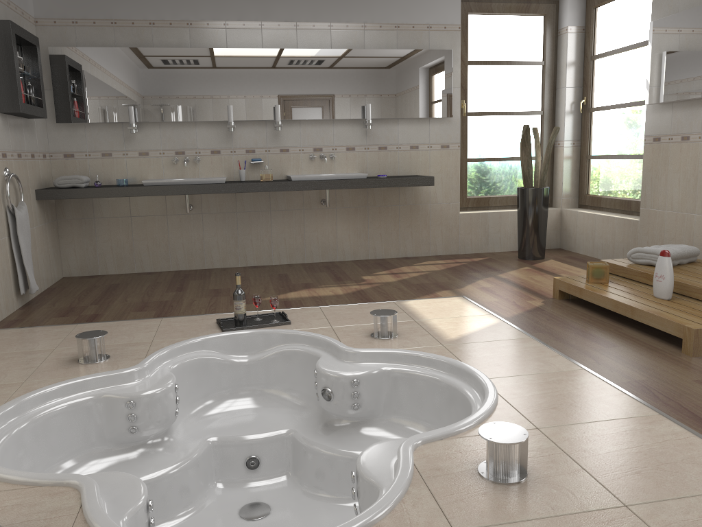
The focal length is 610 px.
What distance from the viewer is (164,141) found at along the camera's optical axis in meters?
5.26

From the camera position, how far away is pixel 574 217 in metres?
5.85

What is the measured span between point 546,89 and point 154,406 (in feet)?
16.1

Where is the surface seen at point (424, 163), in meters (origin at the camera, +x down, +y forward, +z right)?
(-0.94, 5.73, 0.70)

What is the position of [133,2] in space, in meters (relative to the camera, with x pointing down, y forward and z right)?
(-2.16, 5.03, -1.80)

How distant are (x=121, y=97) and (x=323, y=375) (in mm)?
3354

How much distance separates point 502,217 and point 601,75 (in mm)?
1564

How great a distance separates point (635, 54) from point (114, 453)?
496 centimetres

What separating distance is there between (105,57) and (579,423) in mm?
4577

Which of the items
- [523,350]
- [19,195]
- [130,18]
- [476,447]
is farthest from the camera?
[130,18]

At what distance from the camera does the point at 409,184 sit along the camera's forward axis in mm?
5225

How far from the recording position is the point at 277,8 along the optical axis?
526cm

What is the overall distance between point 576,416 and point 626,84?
13.1 feet

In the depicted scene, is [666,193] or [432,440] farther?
[666,193]

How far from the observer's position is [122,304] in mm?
4222

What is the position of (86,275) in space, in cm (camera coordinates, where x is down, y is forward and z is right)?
(10, 532, -232)

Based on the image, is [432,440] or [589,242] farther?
[589,242]

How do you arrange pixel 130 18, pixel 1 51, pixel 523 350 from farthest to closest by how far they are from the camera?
pixel 130 18, pixel 1 51, pixel 523 350

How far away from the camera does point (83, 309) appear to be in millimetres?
4116

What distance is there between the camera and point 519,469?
1.86m

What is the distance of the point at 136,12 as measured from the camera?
5.05 metres

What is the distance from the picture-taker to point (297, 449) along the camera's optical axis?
3.04 metres
